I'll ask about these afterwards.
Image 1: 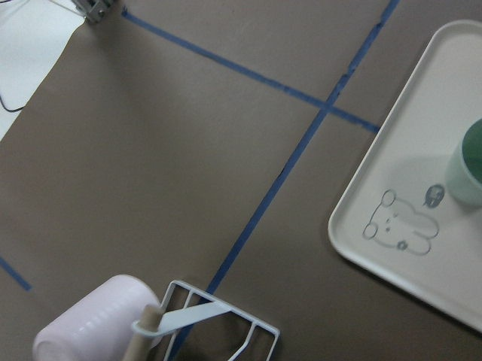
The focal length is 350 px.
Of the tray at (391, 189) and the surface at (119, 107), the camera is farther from the surface at (119, 107).
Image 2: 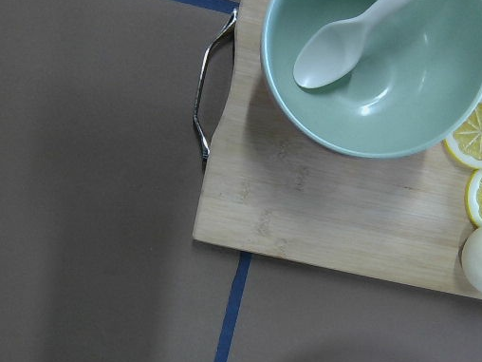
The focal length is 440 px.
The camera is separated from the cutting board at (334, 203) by 33.3 cm.
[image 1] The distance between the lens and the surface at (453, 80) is 38.5 cm.
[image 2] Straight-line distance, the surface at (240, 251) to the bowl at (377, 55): 17.6 cm.
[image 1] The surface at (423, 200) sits 36.4 cm from the camera.
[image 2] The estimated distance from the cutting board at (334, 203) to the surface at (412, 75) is 10.6 cm.
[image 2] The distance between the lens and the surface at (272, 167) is 33.1 cm.
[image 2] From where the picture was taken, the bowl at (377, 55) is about 30.7 cm away.
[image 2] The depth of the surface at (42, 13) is 33.8 cm.
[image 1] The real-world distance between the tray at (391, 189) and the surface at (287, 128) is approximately 13.6 cm.
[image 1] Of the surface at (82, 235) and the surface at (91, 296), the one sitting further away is the surface at (82, 235).
